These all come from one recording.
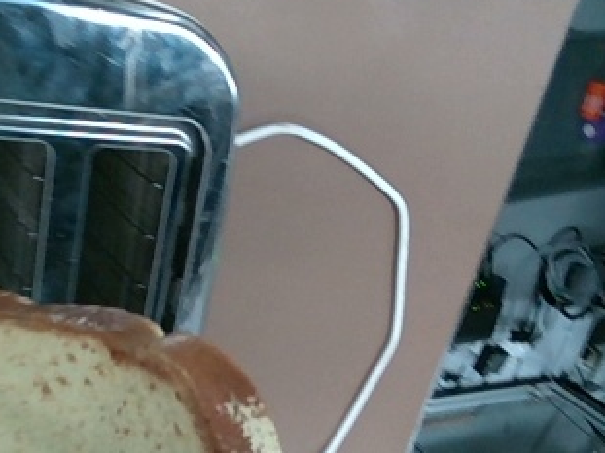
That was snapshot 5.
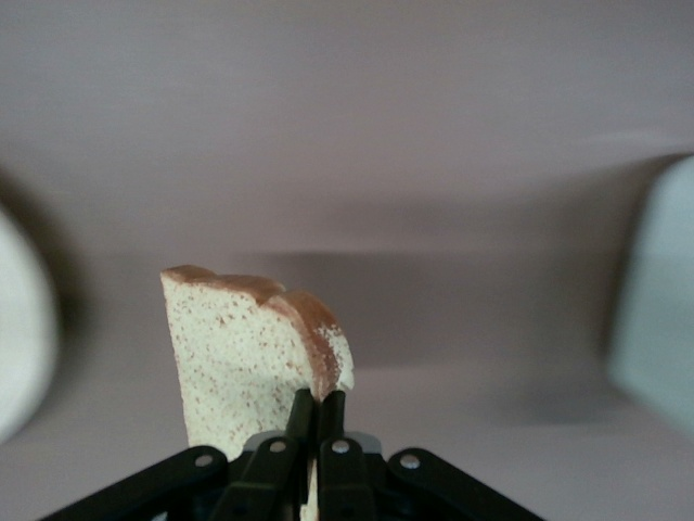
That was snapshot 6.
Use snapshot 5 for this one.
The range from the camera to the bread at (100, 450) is 0.17 m.
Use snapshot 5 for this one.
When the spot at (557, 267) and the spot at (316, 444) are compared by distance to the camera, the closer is the spot at (316, 444).
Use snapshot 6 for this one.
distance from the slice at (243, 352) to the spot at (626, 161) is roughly 0.39 m
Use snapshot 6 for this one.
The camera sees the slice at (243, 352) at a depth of 0.18 m.
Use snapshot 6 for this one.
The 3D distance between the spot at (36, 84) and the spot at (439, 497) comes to 0.39 m.
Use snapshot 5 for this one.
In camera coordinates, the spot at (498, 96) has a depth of 0.67 m.
